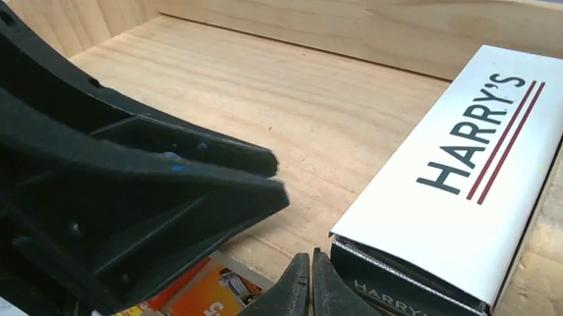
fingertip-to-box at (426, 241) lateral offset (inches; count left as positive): -1.5
